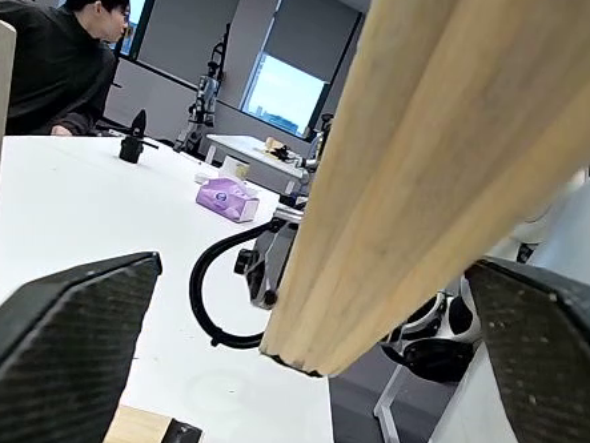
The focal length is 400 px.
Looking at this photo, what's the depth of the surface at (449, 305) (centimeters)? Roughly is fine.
Looking through the camera, the surface at (449, 305) is about 36 cm away.
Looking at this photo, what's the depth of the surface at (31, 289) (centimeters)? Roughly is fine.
Looking through the camera, the surface at (31, 289) is about 7 cm away.
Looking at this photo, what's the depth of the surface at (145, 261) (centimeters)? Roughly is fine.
Looking through the camera, the surface at (145, 261) is about 9 cm away.
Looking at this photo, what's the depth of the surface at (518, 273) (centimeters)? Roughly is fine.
Looking through the camera, the surface at (518, 273) is about 7 cm away.
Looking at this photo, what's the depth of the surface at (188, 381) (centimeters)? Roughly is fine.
Looking through the camera, the surface at (188, 381) is about 38 cm away.
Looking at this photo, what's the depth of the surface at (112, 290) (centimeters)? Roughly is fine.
Looking through the camera, the surface at (112, 290) is about 8 cm away.
